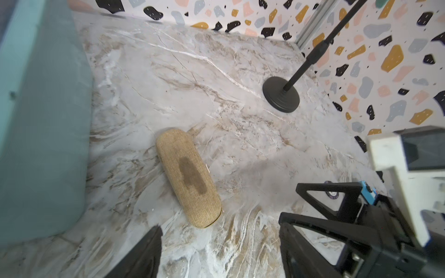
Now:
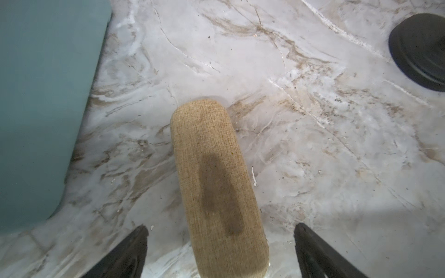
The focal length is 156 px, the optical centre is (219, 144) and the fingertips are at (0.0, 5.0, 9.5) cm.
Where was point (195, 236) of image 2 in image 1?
[183, 200]
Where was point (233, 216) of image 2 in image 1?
[201, 185]
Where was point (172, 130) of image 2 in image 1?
[157, 149]
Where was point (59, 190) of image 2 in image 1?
[82, 202]
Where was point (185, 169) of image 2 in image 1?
[171, 167]
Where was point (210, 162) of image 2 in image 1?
[184, 161]
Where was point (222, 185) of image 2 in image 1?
[192, 171]
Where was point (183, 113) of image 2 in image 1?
[163, 138]
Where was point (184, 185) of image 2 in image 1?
[172, 176]
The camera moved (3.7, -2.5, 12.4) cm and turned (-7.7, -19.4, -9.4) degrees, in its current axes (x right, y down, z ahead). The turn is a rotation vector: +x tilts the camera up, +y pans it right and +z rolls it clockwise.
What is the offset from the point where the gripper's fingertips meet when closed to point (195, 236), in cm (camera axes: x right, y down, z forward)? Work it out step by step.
Same point in image 1: (183, 200)
Lens distortion: small
Corrected for the turn = (183, 200) rotated by (7.7, 19.4, 9.4) degrees = (230, 174)
Parallax in y = 174 − 236 = -62 px
Pixels from centre = 174 − 144 = 30 px
Depth = (focal length × move down − pixels from centre × move ahead) / parallax = (156 × (-2.5) − 30 × 12.4) / (-62) = (-390 − 372) / (-62) = -762 / (-62) = 12.3 cm
Right of the camera ≈ -1.9 cm
Down from the camera ≈ 6.8 cm
Offset = (right, down, depth) − fingertips = (-1.9, 6.8, 12.3) − (0.0, 5.0, 9.5) = (-1.9, 1.8, 2.8) cm
Would the fingertips close on that exact spot? no
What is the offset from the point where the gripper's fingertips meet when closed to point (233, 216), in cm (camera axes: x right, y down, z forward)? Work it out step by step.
Same point in image 1: (201, 185)
Lens distortion: small
Corrected for the turn = (201, 185) rotated by (7.7, 19.4, 9.4) degrees = (249, 164)
Parallax in y = 164 − 216 = -52 px
Pixels from centre = 164 − 144 = 20 px
Depth = (focal length × move down − pixels from centre × move ahead) / parallax = (156 × (-2.5) − 20 × 12.4) / (-52) = (-390 − 248) / (-52) = -638 / (-52) = 12.3 cm
Right of the camera ≈ 1.1 cm
Down from the camera ≈ 5.3 cm
Offset = (right, down, depth) − fingertips = (1.1, 5.3, 12.3) − (0.0, 5.0, 9.5) = (1.1, 0.3, 2.8) cm
Would the fingertips close on that exact spot? no
